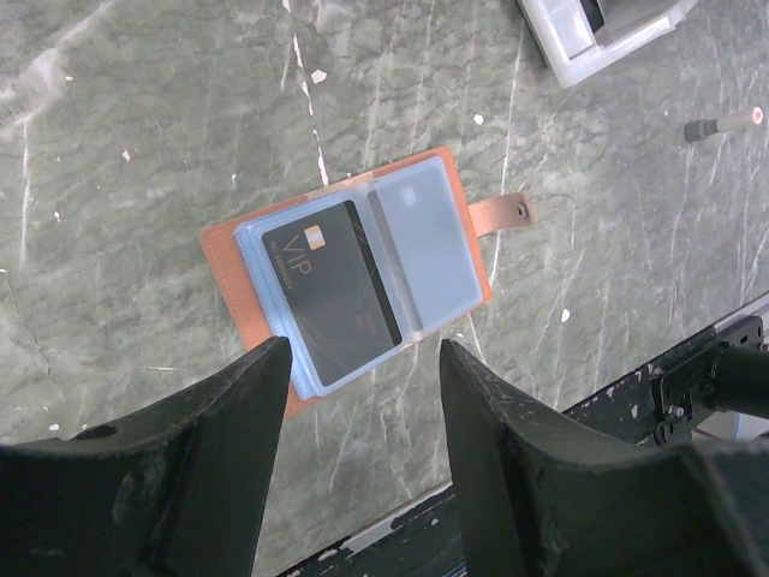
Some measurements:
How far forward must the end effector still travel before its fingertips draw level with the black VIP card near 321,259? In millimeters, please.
About 86 mm along the axis.
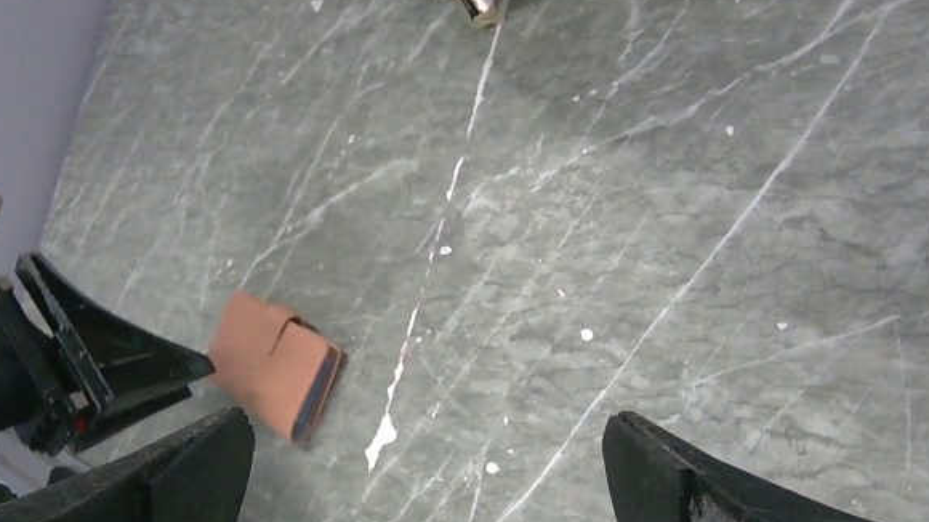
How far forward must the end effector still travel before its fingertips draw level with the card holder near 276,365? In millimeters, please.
About 186 mm along the axis.
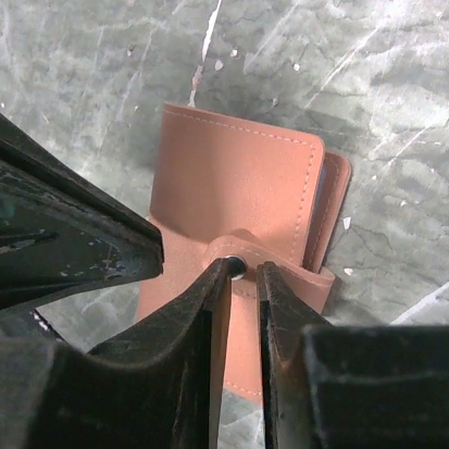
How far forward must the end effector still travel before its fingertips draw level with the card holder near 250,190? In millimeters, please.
About 21 mm along the axis.
